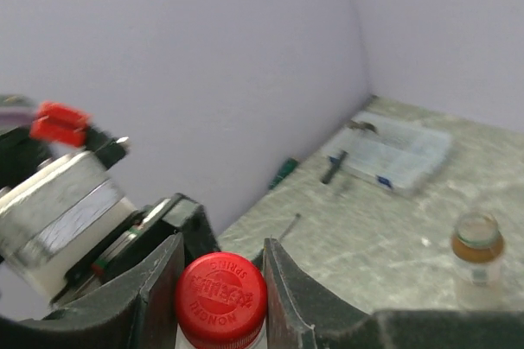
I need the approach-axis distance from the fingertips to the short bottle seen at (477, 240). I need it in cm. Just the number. 13.8
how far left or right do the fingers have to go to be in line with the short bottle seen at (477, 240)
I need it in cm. 25.8 right
